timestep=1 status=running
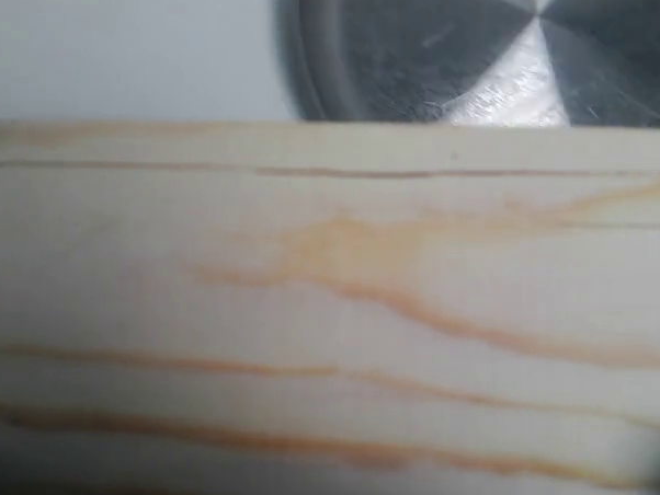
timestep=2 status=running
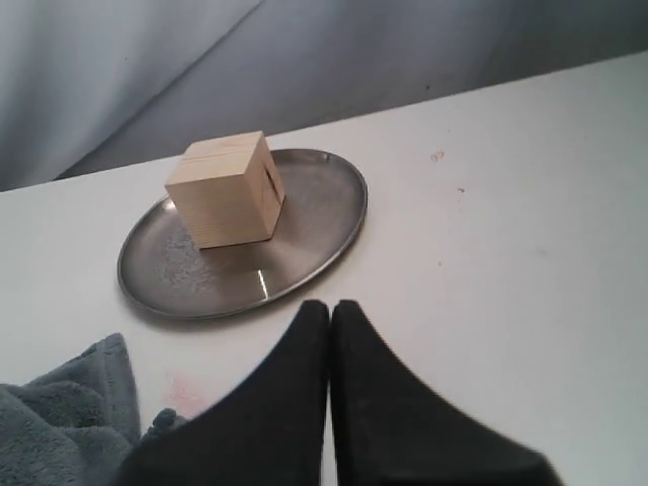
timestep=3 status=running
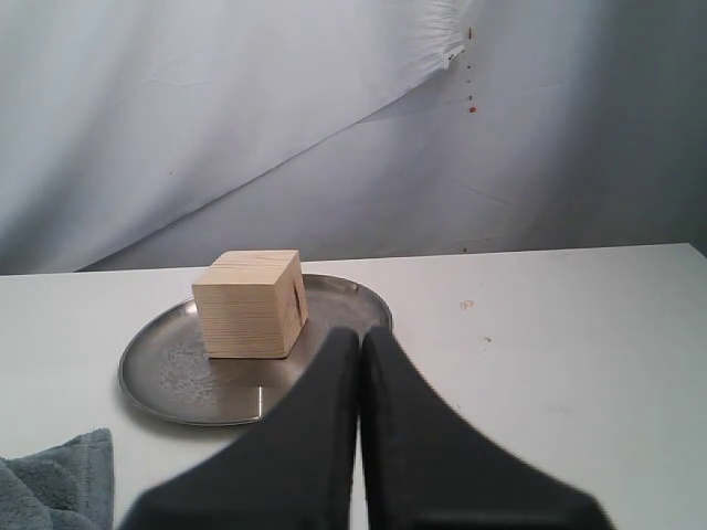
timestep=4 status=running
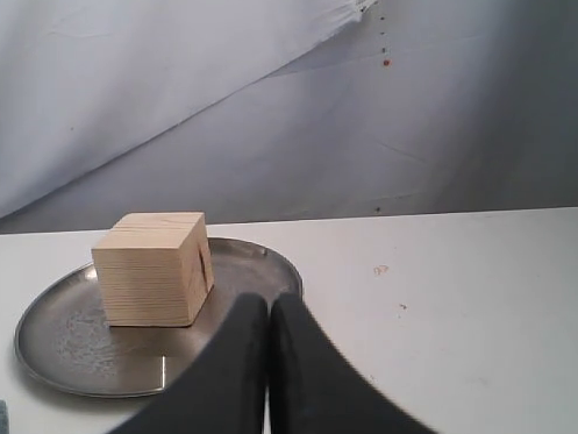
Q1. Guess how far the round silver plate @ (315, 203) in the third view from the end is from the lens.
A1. 51.7 cm.

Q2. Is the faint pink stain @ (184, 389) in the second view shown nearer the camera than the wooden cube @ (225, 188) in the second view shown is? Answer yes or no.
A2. Yes.

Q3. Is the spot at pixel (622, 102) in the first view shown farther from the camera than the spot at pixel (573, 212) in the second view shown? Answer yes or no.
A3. No.

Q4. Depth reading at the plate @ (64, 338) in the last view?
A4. 50.5 cm.

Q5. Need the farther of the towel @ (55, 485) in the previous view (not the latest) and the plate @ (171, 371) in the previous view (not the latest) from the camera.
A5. The plate.

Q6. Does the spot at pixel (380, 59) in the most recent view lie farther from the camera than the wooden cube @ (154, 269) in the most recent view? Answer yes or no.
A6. Yes.

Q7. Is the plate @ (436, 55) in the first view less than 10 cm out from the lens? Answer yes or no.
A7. No.

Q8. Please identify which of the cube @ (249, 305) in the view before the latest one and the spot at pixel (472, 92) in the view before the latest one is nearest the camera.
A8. The cube @ (249, 305) in the view before the latest one.

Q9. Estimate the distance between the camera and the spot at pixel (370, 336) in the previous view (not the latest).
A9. 11.2 cm.

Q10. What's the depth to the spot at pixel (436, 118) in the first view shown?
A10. 27.3 cm.

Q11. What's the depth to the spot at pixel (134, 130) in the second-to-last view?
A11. 91.9 cm.

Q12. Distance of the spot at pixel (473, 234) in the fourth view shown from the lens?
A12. 63.8 cm.

